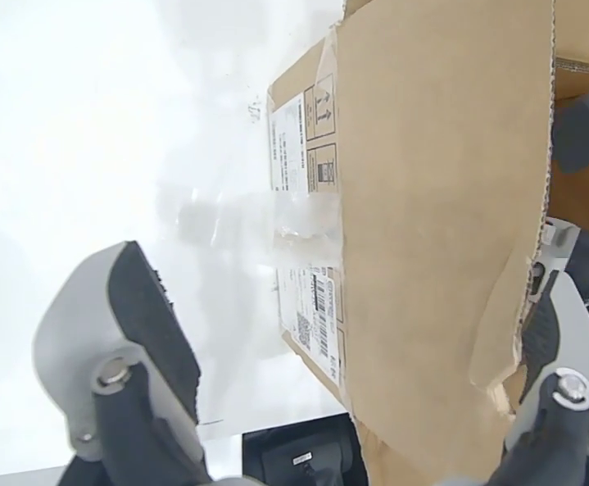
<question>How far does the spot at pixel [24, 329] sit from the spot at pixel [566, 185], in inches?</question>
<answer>20.6 in.</answer>
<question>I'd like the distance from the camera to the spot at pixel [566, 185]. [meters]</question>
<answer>0.385 m.</answer>
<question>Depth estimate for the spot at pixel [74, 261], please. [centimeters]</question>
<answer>32.6 cm.</answer>
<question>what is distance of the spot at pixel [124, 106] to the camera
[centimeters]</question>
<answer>32.7 cm.</answer>
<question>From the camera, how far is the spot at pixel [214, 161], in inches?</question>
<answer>13.9 in.</answer>
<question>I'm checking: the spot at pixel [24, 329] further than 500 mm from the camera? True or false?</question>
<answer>False.</answer>
